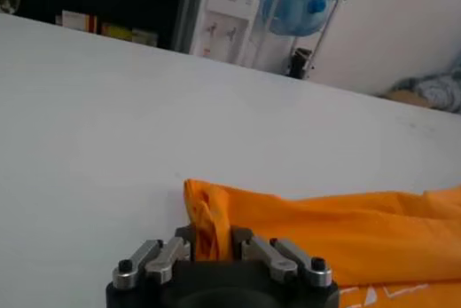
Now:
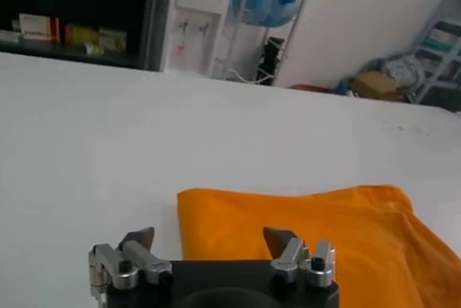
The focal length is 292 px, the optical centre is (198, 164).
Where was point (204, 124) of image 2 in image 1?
[207, 92]
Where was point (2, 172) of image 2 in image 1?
[15, 97]
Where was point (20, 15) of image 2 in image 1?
[63, 11]
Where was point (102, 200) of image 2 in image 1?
[97, 128]
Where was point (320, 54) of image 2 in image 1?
[349, 69]
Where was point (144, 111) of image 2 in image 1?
[153, 75]
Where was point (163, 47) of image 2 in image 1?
[190, 48]
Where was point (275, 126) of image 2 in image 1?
[278, 103]
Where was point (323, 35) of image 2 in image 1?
[353, 49]
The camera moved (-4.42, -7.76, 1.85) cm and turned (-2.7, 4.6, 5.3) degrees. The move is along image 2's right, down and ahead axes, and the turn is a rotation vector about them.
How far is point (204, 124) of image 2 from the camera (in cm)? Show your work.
Same point in image 1: (207, 92)
Lens distortion: small
With the camera's turn undone = (207, 92) rotated by (2.7, -4.6, -5.3) degrees = (176, 78)
Disparity in y = 78 - 124 = -46 px
Pixels from centre = 78 - 164 = -86 px
Depth = (focal length * move down - pixels from centre * move ahead) / disparity = (292 * (-7.76) - (-86) * 1.85) / (-46) = (-2265.92 - (-159.1)) / (-46) = -2106.82 / (-46) = 45.8 cm
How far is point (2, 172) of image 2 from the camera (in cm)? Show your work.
Same point in image 1: (15, 97)
Lens distortion: small
With the camera's turn undone = (15, 97) rotated by (2.7, -4.6, -5.3) degrees = (-28, 98)
Disparity in y = 98 - 172 = -74 px
Pixels from centre = 98 - 164 = -66 px
Depth = (focal length * move down - pixels from centre * move ahead) / disparity = (292 * (-7.76) - (-66) * 1.85) / (-74) = (-2265.92 - (-122.1)) / (-74) = -2143.82 / (-74) = 29.0 cm
